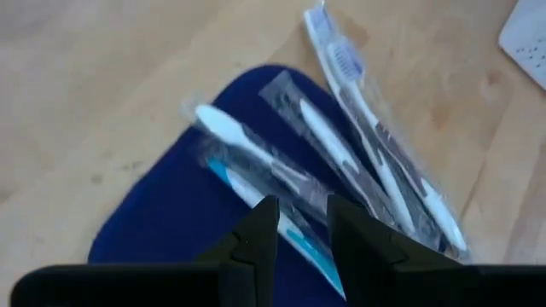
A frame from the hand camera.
[INFO] gripper advance to level with the toothbrush @ <247, 192> (millimetres): 44
[INFO] the toothbrush @ <247, 192> side-to-side offset (millimetres): 26 left
